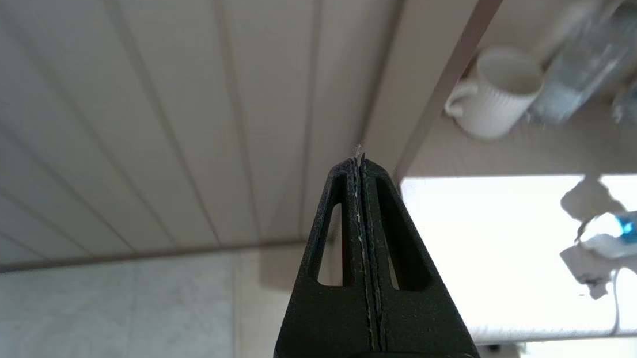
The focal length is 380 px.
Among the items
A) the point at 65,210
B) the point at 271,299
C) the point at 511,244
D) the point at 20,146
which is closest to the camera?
the point at 511,244

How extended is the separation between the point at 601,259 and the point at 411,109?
1.018 ft

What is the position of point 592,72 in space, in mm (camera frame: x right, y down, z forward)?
(366, -143, 493)

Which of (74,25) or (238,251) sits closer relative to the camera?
(74,25)

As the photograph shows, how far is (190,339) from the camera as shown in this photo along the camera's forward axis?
3.611 feet

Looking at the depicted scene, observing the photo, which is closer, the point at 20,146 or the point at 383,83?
the point at 383,83

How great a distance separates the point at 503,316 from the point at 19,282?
1.357m

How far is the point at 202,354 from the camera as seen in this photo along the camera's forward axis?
108.1cm

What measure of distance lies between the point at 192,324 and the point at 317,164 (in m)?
0.665

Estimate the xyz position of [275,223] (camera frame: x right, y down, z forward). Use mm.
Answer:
(-126, 132, 1109)

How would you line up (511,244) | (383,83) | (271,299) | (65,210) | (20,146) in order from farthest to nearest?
(271,299) > (65,210) > (20,146) > (383,83) > (511,244)

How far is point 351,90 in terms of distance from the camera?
634 millimetres

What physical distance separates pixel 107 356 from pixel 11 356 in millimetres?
264

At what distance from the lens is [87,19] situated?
481mm

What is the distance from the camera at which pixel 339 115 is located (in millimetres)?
691

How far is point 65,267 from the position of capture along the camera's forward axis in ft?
3.874

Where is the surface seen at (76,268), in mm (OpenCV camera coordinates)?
(-762, 283, 1180)

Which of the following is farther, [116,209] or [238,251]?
[238,251]

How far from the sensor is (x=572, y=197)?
50.4cm

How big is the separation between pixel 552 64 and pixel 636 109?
0.202m

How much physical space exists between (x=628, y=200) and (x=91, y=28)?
2.491 feet

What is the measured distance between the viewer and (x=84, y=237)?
3.540ft

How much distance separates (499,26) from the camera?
529 mm
